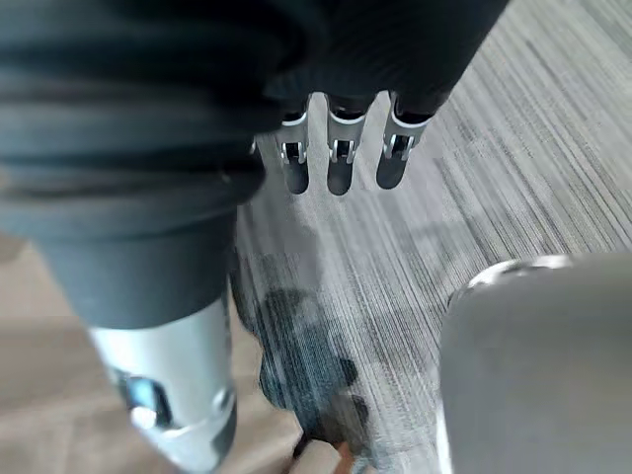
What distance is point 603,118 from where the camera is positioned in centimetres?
55.2

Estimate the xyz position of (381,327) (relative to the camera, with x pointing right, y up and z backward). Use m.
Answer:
(0.139, -0.149, -0.566)

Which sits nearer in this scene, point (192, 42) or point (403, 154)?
point (192, 42)

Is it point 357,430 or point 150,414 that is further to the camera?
point 357,430

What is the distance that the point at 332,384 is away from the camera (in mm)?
562

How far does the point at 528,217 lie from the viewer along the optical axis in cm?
54.4

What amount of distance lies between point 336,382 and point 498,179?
49.9 cm

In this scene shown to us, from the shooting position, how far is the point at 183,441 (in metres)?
0.075

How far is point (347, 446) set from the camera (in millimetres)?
525

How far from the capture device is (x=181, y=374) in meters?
0.069

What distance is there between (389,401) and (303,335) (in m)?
0.195

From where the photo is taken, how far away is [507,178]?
0.572 meters

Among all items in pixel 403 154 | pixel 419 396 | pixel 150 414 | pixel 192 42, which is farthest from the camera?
pixel 419 396

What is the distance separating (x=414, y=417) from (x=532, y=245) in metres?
0.366

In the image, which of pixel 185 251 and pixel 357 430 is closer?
pixel 185 251

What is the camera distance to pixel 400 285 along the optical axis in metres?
0.578

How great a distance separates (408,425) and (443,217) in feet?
1.256

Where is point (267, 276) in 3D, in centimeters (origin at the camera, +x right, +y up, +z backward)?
(-9.1, -6.2, -65.7)

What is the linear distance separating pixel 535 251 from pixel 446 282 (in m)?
0.158

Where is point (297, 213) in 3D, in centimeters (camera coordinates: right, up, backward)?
(-2.4, 7.9, -67.5)

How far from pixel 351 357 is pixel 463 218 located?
0.344 metres

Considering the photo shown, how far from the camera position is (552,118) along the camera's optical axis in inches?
22.78

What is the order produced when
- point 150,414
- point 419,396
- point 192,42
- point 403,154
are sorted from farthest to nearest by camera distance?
point 419,396
point 403,154
point 150,414
point 192,42
